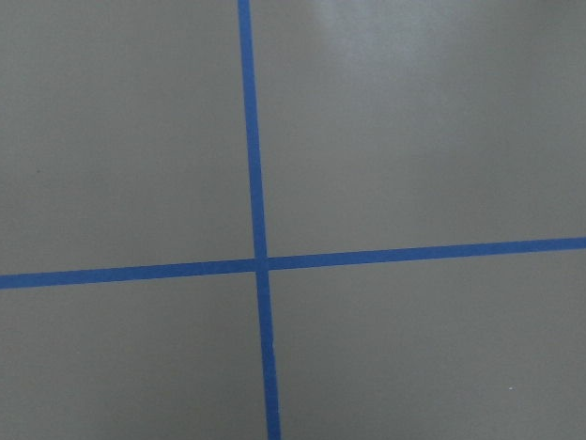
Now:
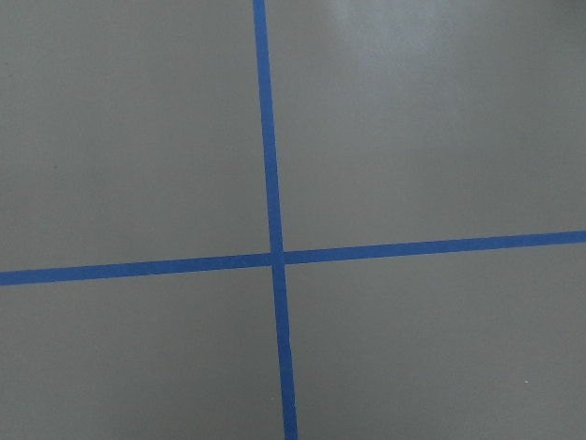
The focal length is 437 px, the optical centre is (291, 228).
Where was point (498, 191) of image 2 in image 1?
[482, 197]
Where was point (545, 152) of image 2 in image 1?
[529, 159]
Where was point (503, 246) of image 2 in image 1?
[487, 252]
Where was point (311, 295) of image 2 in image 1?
[295, 301]
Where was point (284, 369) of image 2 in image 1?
[267, 374]
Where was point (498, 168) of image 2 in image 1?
[482, 175]
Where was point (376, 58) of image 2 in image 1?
[361, 65]
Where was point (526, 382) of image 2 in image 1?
[510, 388]
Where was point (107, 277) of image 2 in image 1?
[90, 283]
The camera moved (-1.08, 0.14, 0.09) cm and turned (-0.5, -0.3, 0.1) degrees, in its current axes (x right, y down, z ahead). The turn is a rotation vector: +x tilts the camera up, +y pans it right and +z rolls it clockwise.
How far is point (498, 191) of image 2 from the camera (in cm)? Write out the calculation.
Match in image 1: (482, 197)
Lens distortion: small
Without the rotation = (482, 197) rotated by (0.5, 0.3, -0.1) degrees = (485, 193)
Shift in x = 485 − 498 = -13 px
Pixels from centre = 485 − 291 = 194 px
Depth = (focal length × move right − pixels from centre × move ahead) ÷ shift = (437 × (-1.08) − 194 × 0.09) ÷ (-13) = (-471.96 − 17.46) ÷ (-13) = -489.42 ÷ (-13) = 37.6 cm
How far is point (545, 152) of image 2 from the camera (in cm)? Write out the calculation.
Match in image 1: (529, 159)
Lens distortion: small
Without the rotation = (529, 159) rotated by (0.5, 0.3, -0.1) degrees = (532, 154)
Shift in x = 532 − 545 = -13 px
Pixels from centre = 532 − 291 = 241 px
Depth = (focal length × move right − pixels from centre × move ahead) ÷ shift = (437 × (-1.08) − 241 × 0.09) ÷ (-13) = (-471.96 − 21.69) ÷ (-13) = -493.65 ÷ (-13) = 38.0 cm
